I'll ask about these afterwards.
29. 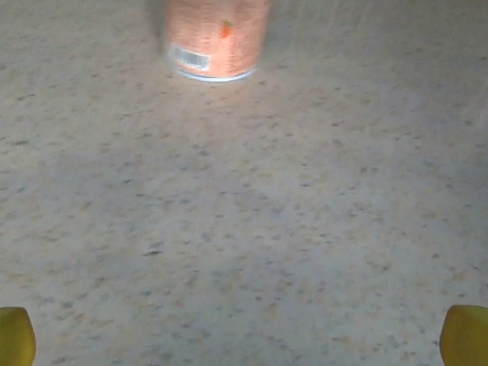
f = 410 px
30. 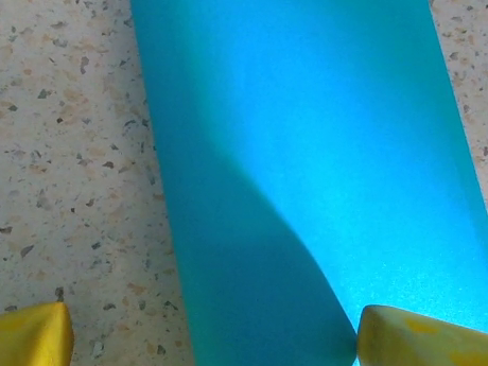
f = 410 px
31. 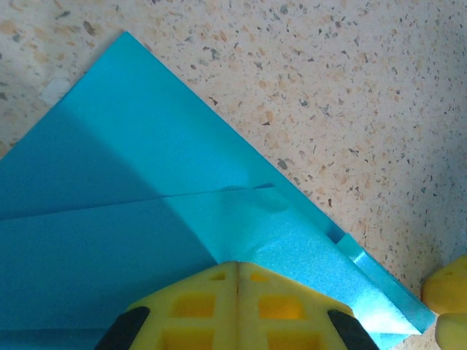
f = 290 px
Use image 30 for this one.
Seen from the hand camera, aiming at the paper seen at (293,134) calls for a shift up.
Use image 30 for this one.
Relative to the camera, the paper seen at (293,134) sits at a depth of 3.9 in.
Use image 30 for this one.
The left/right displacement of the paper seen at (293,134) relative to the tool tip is 0.7 in right.
